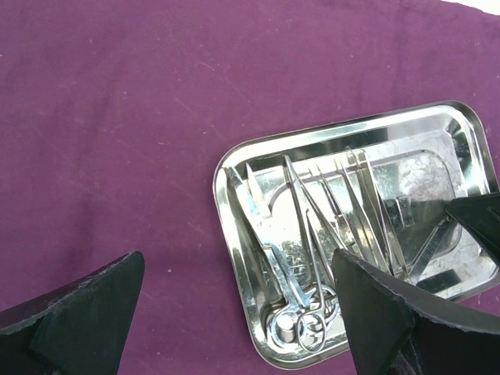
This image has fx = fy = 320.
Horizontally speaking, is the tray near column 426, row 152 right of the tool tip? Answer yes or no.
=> Yes
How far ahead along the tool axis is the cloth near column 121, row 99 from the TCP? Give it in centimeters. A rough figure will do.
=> ~12 centimeters
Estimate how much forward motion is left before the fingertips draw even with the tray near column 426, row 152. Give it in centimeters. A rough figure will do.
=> ~13 centimeters
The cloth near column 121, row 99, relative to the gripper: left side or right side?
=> Left
